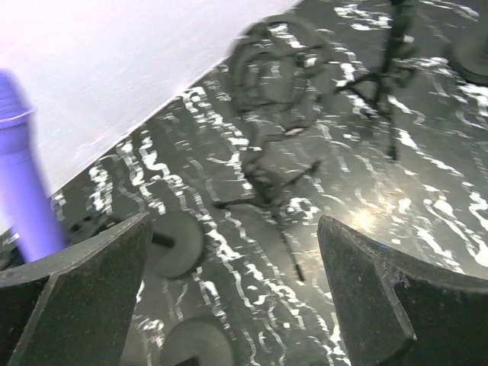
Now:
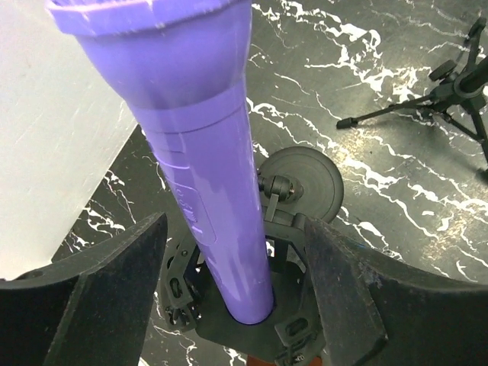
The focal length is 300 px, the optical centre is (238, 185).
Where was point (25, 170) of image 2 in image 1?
out of view
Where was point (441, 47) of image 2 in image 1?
[293, 171]
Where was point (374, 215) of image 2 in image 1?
[216, 278]
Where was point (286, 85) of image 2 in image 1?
[191, 167]
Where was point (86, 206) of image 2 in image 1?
hidden
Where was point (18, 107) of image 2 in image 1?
out of view
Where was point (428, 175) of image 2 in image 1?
[260, 259]
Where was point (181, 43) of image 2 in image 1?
out of view
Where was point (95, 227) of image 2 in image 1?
hidden
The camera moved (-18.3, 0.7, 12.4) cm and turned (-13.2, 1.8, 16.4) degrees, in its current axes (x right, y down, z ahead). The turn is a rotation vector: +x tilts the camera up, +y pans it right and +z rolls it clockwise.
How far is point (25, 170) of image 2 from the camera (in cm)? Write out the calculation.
In image 1: out of view, so can't triangulate
Estimated depth ≈ 34.5 cm
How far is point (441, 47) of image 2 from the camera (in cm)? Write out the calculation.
In image 1: (293, 171)
Lens distortion: small
Corrected for the turn = (293, 171) rotated by (13.2, -1.8, -16.4) degrees = (269, 86)
Parallax in x = 269 - 441 = -172 px
Pixels from centre = 269 - 238 = 31 px
Depth = (focal length · move right - pixels from centre · move ahead) / parallax = (300 · (-18.3) - 31 · 12.4) / (-172) = (-5490 - 384.4) / (-172) = -5874.4 / (-172) = 34.2 cm
